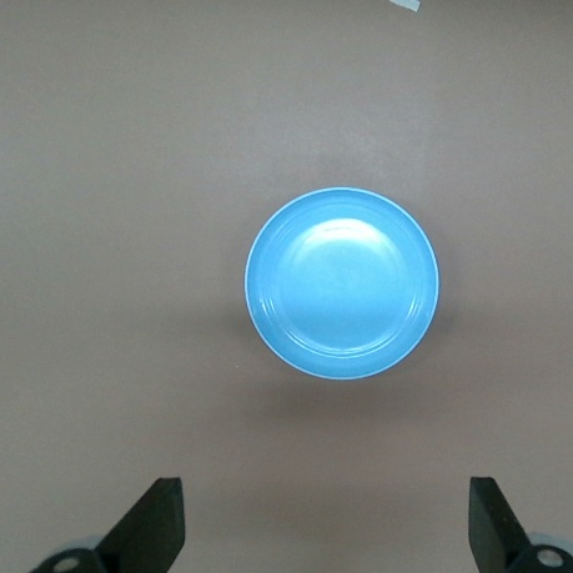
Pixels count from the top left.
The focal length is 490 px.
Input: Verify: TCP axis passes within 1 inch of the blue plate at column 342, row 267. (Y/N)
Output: N
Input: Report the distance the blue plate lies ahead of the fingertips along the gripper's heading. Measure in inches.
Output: 13.9 inches
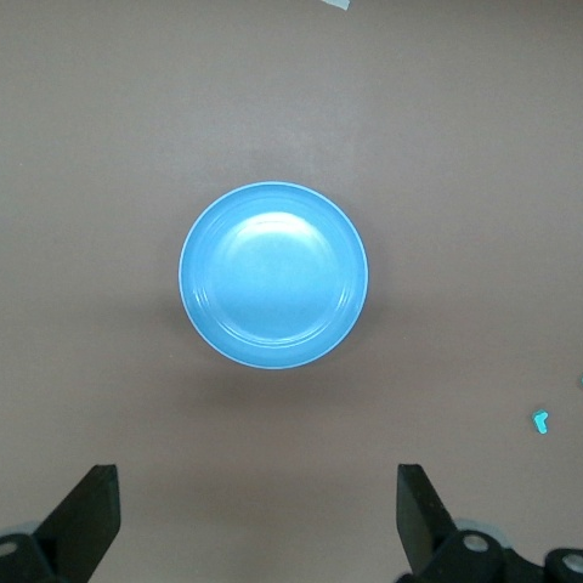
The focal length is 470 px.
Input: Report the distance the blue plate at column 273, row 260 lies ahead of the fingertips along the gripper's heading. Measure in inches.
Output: 13.8 inches
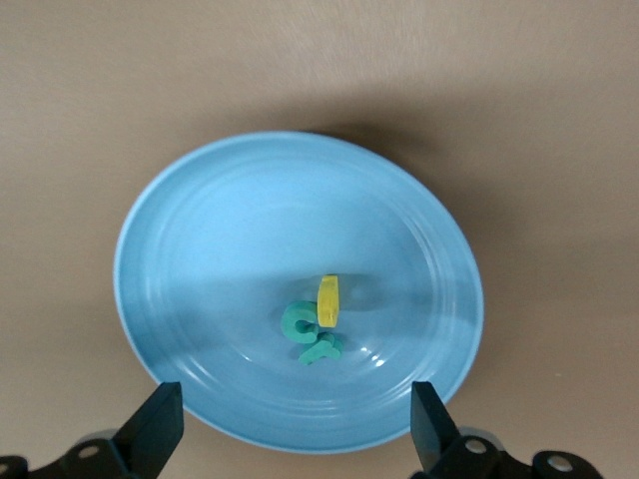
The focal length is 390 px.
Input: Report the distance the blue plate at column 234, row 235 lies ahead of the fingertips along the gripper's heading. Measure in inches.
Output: 2.0 inches
